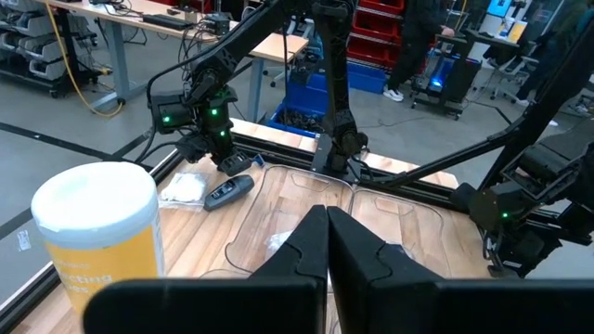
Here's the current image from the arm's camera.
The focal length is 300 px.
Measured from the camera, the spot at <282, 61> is 6.3 ft away.
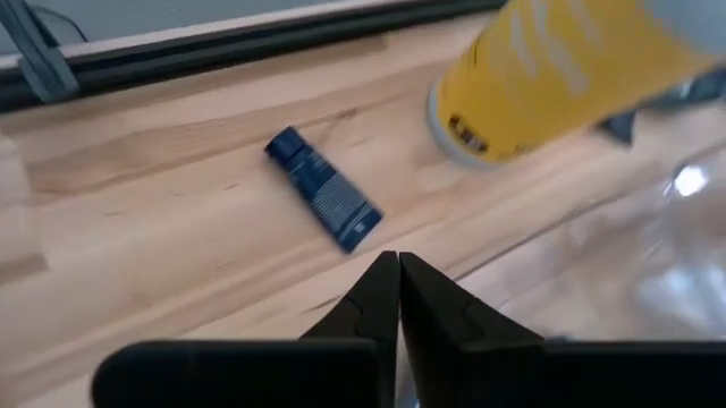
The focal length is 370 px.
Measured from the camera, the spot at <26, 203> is 0.8 ft away.
